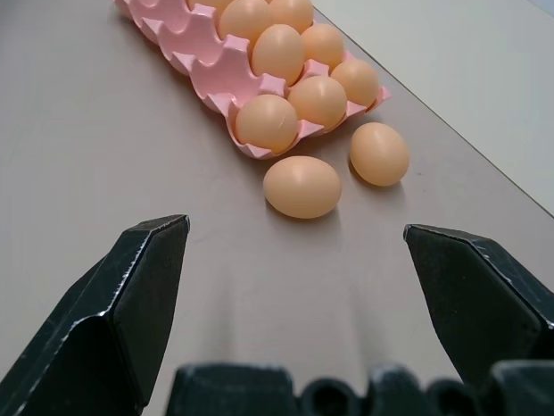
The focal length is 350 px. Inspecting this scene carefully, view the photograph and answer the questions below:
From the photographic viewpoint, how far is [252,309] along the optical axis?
185 mm

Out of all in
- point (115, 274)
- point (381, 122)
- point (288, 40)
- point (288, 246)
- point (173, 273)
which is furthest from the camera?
point (381, 122)

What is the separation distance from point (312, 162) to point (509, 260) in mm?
152

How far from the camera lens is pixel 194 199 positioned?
21.8 cm

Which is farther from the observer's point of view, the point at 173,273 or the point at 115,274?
the point at 173,273

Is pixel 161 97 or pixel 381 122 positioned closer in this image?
pixel 161 97

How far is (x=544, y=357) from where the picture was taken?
5.9 cm

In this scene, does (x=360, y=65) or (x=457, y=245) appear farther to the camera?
(x=360, y=65)

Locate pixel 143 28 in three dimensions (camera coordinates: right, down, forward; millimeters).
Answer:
(-103, -139, 269)

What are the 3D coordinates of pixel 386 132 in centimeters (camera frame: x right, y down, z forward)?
(7.6, -5.2, 24.4)

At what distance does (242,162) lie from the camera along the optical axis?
24.4cm

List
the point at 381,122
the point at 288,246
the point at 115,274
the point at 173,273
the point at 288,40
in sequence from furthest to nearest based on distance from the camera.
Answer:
the point at 381,122 > the point at 288,40 > the point at 288,246 > the point at 173,273 > the point at 115,274

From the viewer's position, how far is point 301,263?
0.207m

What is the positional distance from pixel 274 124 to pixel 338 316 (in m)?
0.119

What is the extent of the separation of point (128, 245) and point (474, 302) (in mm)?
71

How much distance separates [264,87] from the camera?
0.798 ft

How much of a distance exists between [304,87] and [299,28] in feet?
0.281

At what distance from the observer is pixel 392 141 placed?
24.0 centimetres

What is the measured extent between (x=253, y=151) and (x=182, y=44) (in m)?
0.122

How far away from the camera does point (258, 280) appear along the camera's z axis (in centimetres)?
19.4

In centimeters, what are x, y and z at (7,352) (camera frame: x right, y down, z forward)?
(-11.8, 6.3, 15.2)

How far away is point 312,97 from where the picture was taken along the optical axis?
0.240 meters

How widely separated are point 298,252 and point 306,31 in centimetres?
18.6
